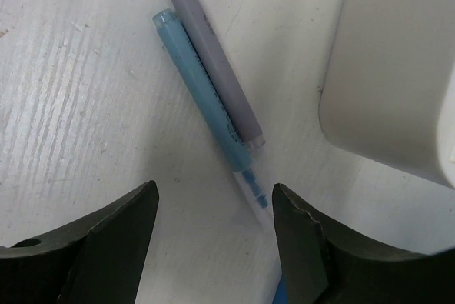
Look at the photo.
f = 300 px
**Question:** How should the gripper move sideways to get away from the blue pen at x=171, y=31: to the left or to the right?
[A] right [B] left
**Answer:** A

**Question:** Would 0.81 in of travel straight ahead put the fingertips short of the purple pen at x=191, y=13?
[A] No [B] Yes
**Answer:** B

